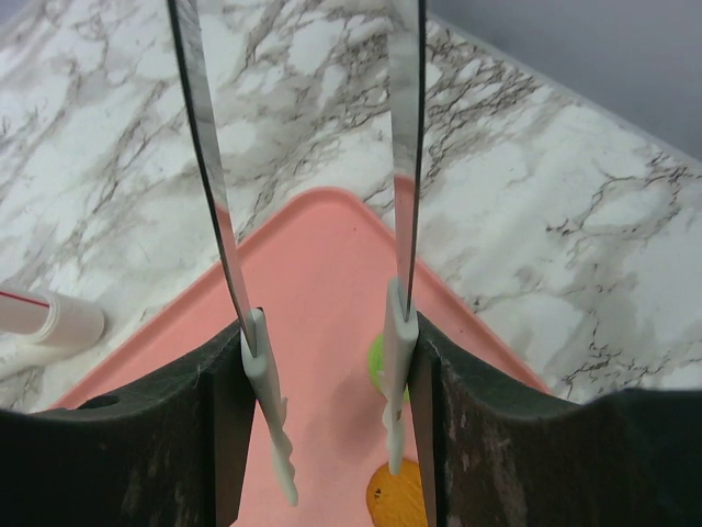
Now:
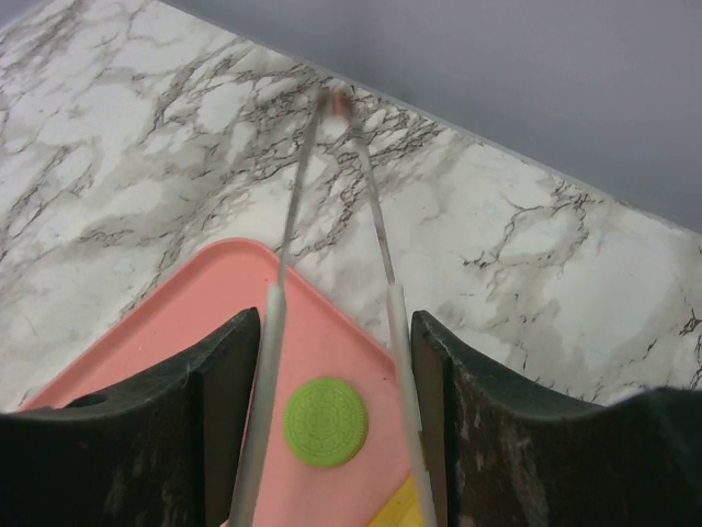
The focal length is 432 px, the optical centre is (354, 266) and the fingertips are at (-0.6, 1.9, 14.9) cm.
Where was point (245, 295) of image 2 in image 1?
[334, 243]
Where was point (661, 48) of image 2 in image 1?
out of view
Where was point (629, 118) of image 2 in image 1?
out of view
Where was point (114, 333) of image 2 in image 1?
[215, 270]
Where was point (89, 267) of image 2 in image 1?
[191, 202]
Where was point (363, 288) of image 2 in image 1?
[446, 244]
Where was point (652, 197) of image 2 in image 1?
out of view
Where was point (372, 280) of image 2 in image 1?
[455, 237]
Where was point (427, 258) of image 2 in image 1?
[510, 221]
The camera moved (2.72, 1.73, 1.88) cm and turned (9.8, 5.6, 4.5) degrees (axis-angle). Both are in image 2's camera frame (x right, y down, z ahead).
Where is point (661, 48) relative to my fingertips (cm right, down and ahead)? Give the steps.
Same point in image 1: out of view, so can't triangulate
Depth ≈ 22.8 cm
Right of the camera ≈ 16.5 cm
Down from the camera ≈ -11.7 cm
From the fingertips = (right, down, depth) - fingertips = (16.5, -11.7, 22.8) - (-0.6, 1.9, 14.9) = (17.1, -13.6, 7.9) cm
If I closed now, would that point be between the fingertips? no
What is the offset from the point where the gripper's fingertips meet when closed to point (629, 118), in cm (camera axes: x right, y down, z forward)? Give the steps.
Same point in image 1: out of view, so can't triangulate
Depth ≈ 26.7 cm
Right of the camera ≈ 17.3 cm
Down from the camera ≈ -9.3 cm
From the fingertips = (right, down, depth) - fingertips = (17.3, -9.3, 26.7) - (-0.6, 1.9, 14.9) = (17.9, -11.2, 11.8) cm
If I closed now, would that point be between the fingertips? no
